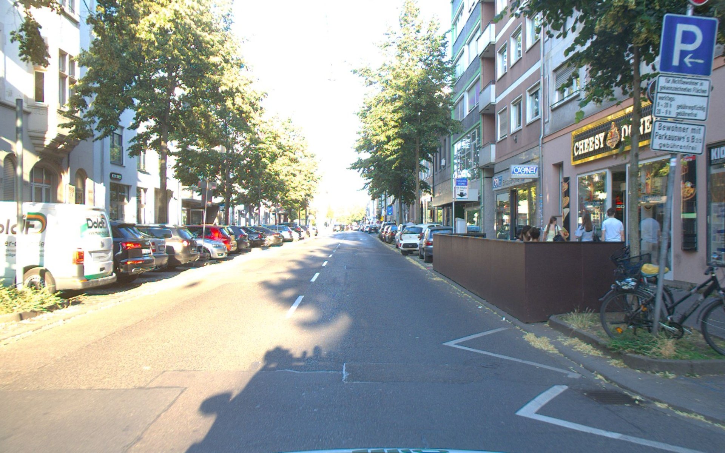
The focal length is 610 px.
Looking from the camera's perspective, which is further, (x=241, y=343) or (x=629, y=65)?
(x=629, y=65)

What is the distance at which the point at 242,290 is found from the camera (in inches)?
544

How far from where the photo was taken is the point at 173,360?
22.3 feet

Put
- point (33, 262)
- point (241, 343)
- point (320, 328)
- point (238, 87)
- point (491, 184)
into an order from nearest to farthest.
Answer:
1. point (241, 343)
2. point (320, 328)
3. point (33, 262)
4. point (238, 87)
5. point (491, 184)

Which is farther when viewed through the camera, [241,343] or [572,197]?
[572,197]

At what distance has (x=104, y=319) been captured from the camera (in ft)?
32.9

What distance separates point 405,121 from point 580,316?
2542 cm

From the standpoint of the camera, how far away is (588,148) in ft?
59.5

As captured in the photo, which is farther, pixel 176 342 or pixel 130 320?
pixel 130 320

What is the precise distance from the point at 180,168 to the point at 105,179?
5.60 metres

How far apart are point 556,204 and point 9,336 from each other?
17.7 m

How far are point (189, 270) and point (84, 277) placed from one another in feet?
27.3

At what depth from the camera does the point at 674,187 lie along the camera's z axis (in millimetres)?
13490

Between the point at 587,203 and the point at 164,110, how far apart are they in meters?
16.4

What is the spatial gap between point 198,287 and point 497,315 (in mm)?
7723

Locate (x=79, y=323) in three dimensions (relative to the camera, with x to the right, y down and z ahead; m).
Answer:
(-4.64, 1.54, 9.78)

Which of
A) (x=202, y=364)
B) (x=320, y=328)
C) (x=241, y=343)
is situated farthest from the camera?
(x=320, y=328)

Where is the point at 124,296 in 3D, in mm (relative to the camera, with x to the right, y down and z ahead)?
(-5205, 1509, 13013)

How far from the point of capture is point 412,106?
36.8 metres

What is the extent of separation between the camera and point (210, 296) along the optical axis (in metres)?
12.7

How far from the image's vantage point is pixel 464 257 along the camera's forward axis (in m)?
15.6

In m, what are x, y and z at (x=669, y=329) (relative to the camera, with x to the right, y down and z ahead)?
(3.48, 1.17, 7.04)

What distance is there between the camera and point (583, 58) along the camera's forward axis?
8.87 metres
